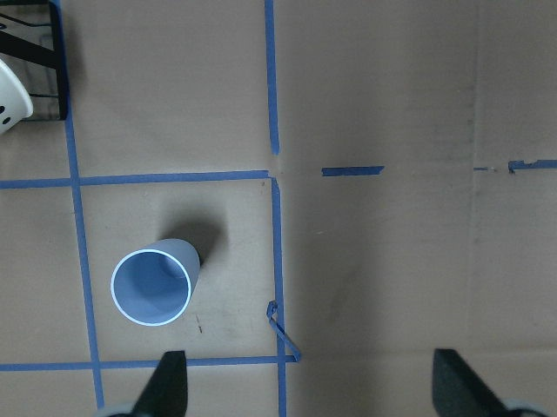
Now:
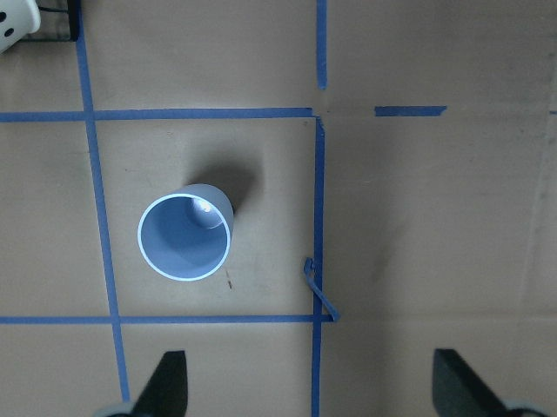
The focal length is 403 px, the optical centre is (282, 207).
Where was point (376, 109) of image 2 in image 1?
[323, 170]
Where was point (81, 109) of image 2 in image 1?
[68, 176]
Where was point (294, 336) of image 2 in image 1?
[261, 377]
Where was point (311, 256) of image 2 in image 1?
[272, 301]
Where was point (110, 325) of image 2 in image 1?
[90, 370]
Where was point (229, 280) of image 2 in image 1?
[199, 324]
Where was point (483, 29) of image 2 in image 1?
[409, 102]
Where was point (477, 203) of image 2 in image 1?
[418, 249]
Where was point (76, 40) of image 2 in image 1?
[64, 119]
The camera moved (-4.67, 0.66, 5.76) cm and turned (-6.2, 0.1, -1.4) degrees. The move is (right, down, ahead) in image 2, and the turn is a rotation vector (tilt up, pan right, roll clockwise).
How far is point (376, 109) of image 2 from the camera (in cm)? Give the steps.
Match in image 1: (323, 170)
Lens distortion: small
Corrected for the turn = (323, 170) rotated by (6.2, -0.1, 1.4) degrees = (324, 126)
Disparity in x = 324 - 376 = -52 px
Pixels from centre = 324 - 282 = 42 px
Depth = (focal length * move right - pixels from centre * move ahead) / disparity = (403 * (-4.67) - 42 * 5.76) / (-52) = (-1882.01 - 241.92) / (-52) = -2123.93 / (-52) = 40.8 cm
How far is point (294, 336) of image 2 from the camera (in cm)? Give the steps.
Match in image 1: (261, 377)
Lens distortion: small
Corrected for the turn = (261, 377) rotated by (6.2, -0.1, 1.4) degrees = (258, 327)
Disparity in x = 258 - 294 = -36 px
Pixels from centre = 258 - 282 = -24 px
Depth = (focal length * move right - pixels from centre * move ahead) / disparity = (403 * (-4.67) - (-24) * 5.76) / (-36) = (-1882.01 - (-138.24)) / (-36) = -1743.77 / (-36) = 48.4 cm
